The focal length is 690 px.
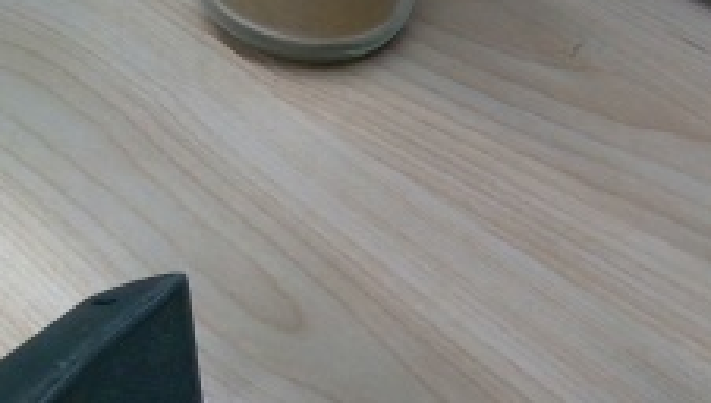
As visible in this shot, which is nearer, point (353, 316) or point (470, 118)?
point (353, 316)

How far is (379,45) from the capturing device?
0.120 metres

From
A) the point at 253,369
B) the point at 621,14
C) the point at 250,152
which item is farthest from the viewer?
the point at 621,14

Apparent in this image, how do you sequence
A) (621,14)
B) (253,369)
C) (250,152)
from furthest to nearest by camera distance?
(621,14) > (250,152) > (253,369)

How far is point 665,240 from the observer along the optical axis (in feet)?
0.324

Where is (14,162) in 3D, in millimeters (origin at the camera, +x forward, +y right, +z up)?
(97, -43, 5)

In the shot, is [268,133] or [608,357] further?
[268,133]

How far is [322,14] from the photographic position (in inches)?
4.34

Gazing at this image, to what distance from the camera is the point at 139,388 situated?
4.4 cm

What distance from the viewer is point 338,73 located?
117 millimetres

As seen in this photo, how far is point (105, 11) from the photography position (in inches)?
4.80

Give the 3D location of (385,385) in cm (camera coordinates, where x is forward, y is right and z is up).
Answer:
(7.8, 0.4, -2.1)

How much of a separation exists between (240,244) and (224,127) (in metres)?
0.022

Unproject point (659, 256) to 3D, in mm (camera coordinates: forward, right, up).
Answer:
(96, 45, -8)

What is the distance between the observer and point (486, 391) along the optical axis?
0.078 m

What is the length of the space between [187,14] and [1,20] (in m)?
0.027

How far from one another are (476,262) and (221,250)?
0.109 feet

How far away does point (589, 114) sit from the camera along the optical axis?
11.8 centimetres

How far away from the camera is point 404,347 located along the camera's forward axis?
0.082 metres

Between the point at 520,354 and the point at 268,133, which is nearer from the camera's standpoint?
the point at 520,354

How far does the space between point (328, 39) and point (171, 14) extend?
1.14 inches

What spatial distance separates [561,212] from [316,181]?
0.037m

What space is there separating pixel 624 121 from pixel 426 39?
0.039m
